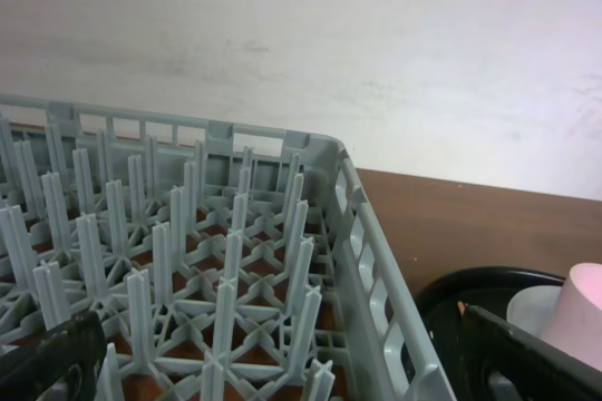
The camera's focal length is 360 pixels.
How far apart sideways are the gripper tips and the pink cup, and in what direction?
(1) 211mm to the right
(2) 211mm to the left
1
Would the gripper still be short of the pink cup after advancing 250mm in the direction it points?
(1) Yes
(2) No
2
